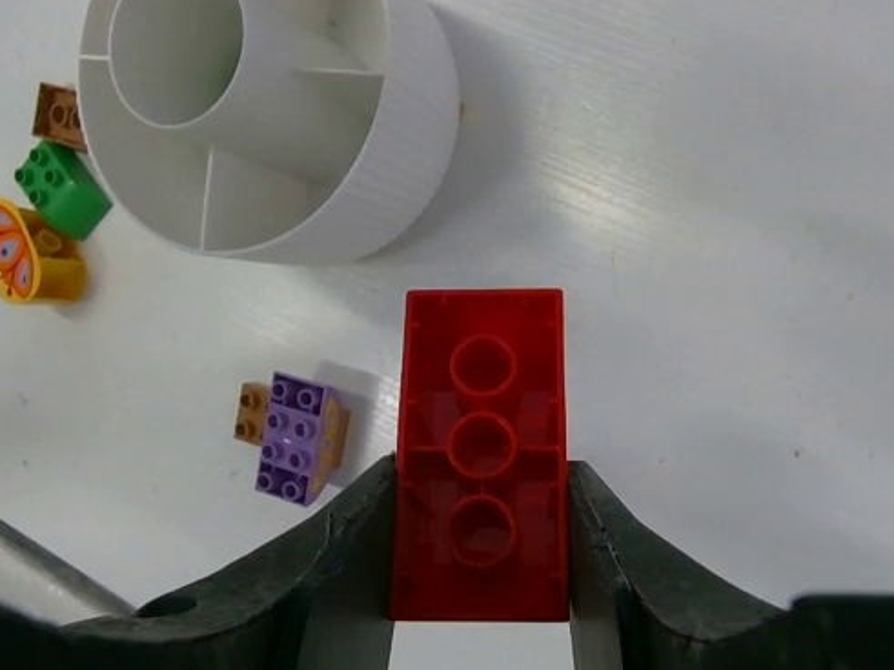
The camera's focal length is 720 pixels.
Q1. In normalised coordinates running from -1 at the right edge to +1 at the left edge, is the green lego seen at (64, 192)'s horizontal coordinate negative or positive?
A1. positive

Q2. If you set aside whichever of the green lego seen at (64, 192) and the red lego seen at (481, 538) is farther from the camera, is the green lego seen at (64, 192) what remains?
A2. no

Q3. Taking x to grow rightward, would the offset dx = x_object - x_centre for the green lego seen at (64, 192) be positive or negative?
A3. negative

